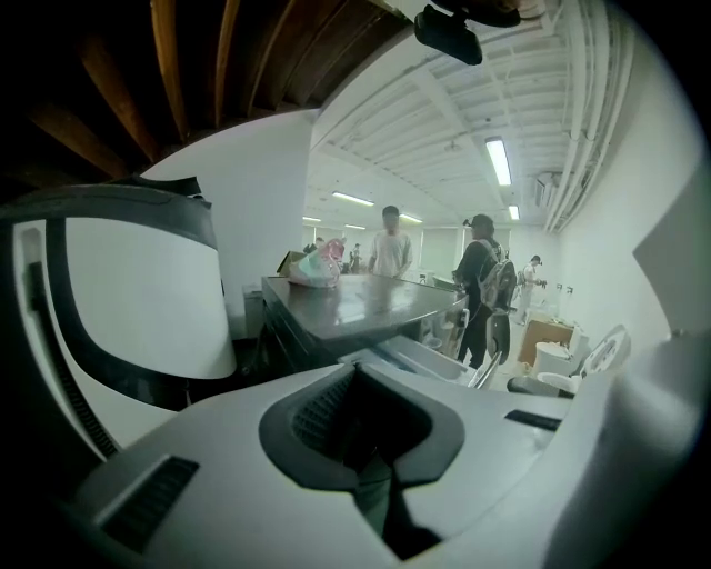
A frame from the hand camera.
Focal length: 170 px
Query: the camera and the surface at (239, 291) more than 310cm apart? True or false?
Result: false
